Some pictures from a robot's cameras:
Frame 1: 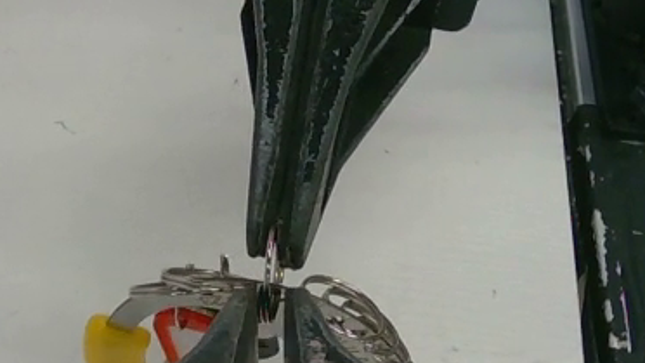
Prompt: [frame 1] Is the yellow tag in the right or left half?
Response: Left

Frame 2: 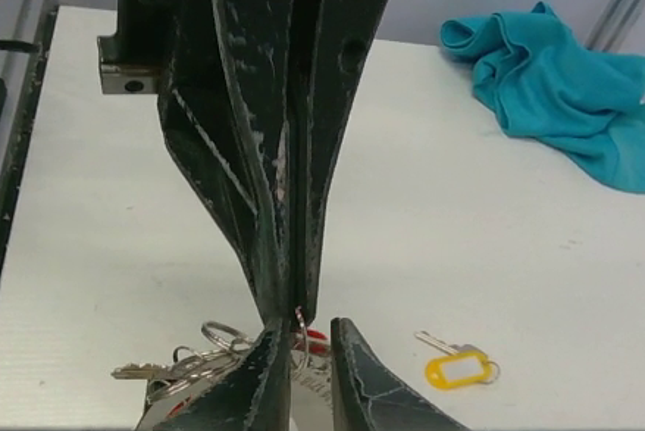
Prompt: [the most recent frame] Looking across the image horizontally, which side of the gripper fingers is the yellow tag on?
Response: Right

